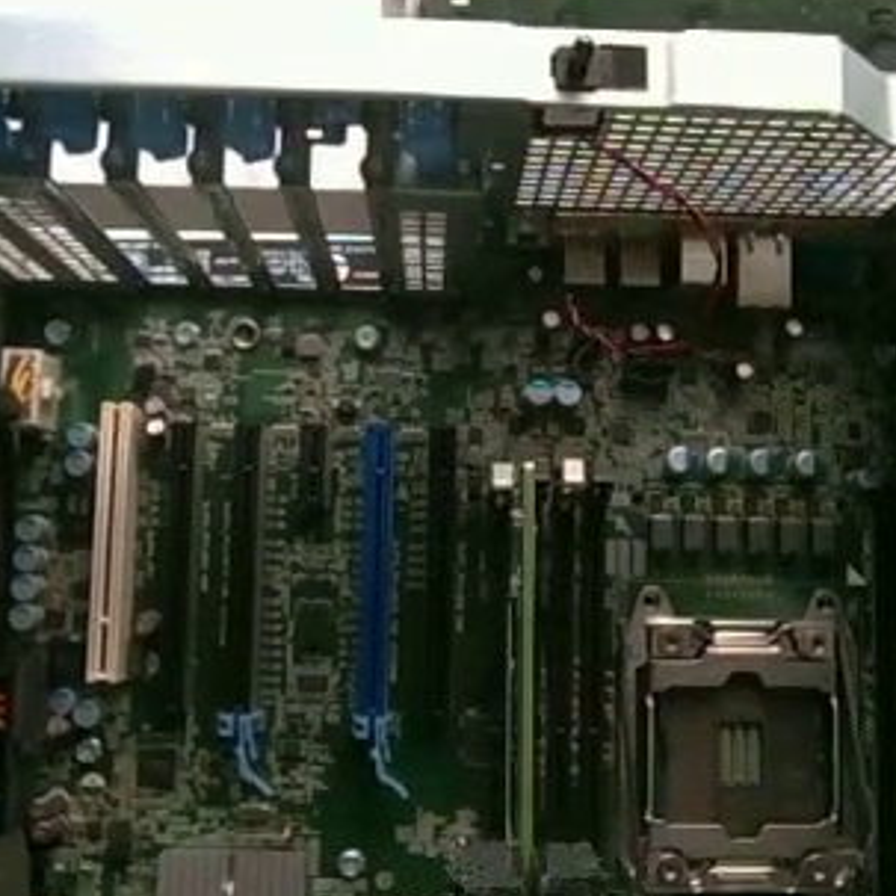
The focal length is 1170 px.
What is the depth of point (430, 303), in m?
0.380
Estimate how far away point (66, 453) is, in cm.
37.0
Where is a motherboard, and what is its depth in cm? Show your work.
Position in the image: (394, 586)
Opposite edges: (22, 675), (875, 624)
Size in the image = √((875 - 22)² + (675 - 624)²) = 855 px
Real size ≈ 26.6 cm
Distance = focal length × real size / size in the image = 1170 × 26.6 / 855 = 36.4 cm
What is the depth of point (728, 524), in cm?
36.7
